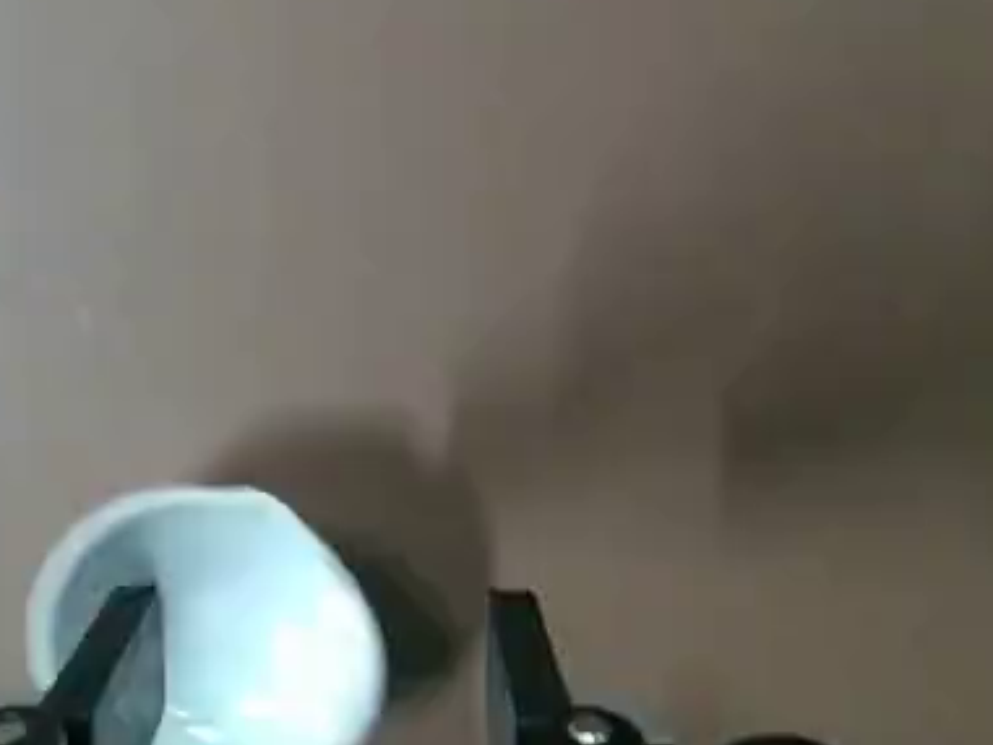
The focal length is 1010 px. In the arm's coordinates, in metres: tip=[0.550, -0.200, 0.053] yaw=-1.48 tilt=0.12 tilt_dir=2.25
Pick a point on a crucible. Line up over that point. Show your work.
Crucible: pixel (269, 673)
Going straight down, the gripper lands at: (365, 506)
Offset right in the picture: about -0.019 m
Offset up in the picture: about -0.031 m
Picture right, in the arm's axes = (cos(yaw), sin(yaw)) = (cos(-1.48), sin(-1.48)) = (0.091, -0.996)
Picture up, in the arm's axes = (-sin(yaw), cos(yaw)) = (0.996, 0.091)
Move = offset right * picture right + offset up * picture up = -0.019 * (0.091, -0.996) + (-0.031) * (0.996, 0.091) = (-0.033, 0.016) m
Target = tip + move = (0.550, -0.200) + (-0.033, 0.016) = (0.517, -0.184) m
Distance to move = sqrt((-0.033)^2 + 0.016^2) = 0.037 m
Lined up before the move (within 0.02 m)? 0.037 >= 0.02, so no
